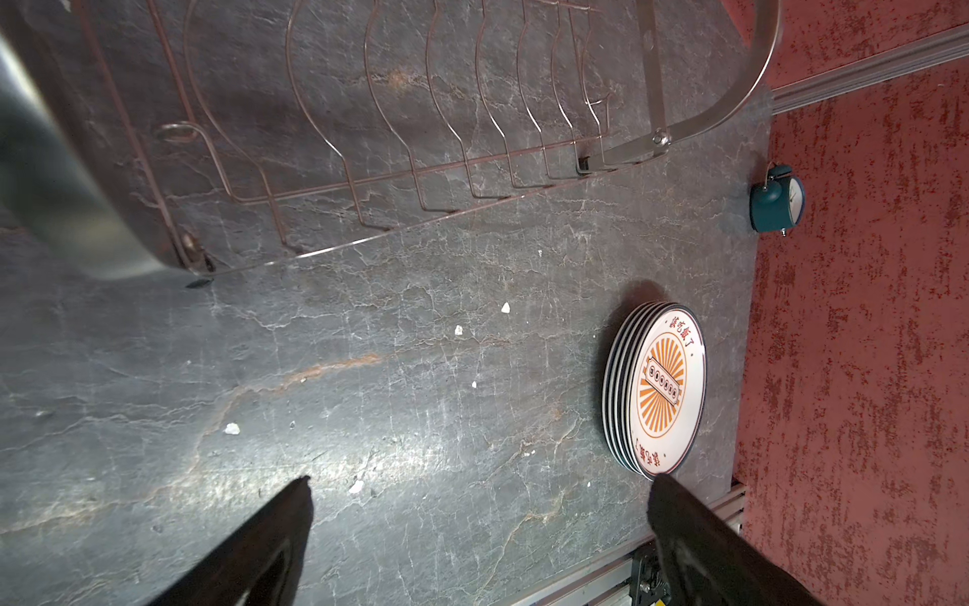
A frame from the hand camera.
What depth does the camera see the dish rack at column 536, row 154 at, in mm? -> 295 millimetres
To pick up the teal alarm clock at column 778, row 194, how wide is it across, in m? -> 0.098 metres
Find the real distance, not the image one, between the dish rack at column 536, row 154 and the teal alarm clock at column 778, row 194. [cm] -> 52.4 centimetres
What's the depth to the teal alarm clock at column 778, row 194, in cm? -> 56.5 centimetres
